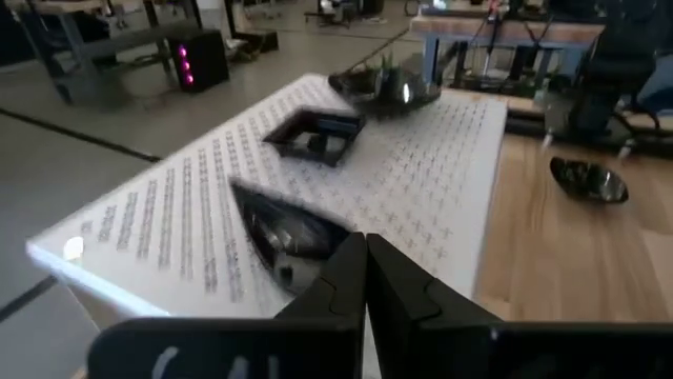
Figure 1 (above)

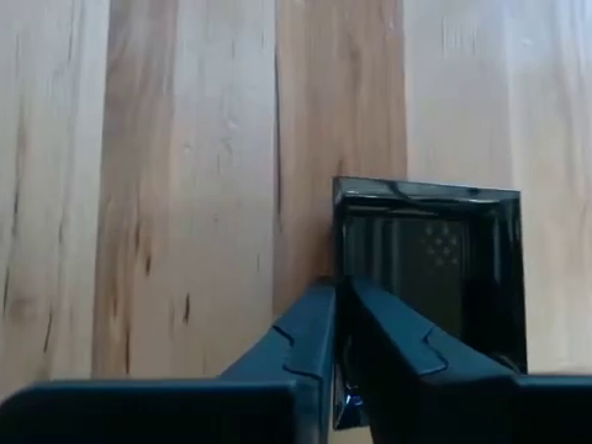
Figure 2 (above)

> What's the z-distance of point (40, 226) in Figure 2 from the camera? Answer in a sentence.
From where the picture was taken, point (40, 226) in Figure 2 is about 0.10 meters away.
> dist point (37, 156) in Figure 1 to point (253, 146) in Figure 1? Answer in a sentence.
The straight-line distance between point (37, 156) in Figure 1 and point (253, 146) in Figure 1 is 2.76 meters.
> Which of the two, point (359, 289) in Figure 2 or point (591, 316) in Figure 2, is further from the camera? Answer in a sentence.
Between point (359, 289) in Figure 2 and point (591, 316) in Figure 2, the one lying at greater depth is point (591, 316) in Figure 2.
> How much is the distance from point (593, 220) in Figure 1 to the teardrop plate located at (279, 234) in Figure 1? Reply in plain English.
Straight-line distance, point (593, 220) in Figure 1 to the teardrop plate located at (279, 234) in Figure 1: 0.43 meters.
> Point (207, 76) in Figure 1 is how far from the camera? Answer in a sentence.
The distance from the camera to point (207, 76) in Figure 1 is 3.19 meters.
